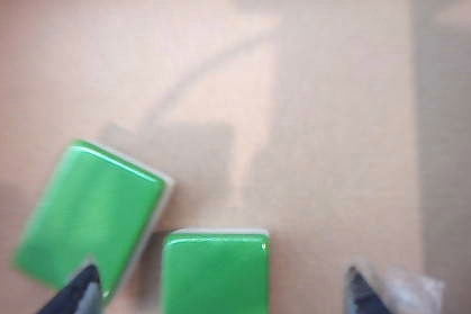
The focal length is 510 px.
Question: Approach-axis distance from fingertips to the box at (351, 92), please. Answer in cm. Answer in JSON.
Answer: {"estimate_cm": 9.2}

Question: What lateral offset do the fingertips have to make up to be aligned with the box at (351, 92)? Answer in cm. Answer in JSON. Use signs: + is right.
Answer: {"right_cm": 3.7}

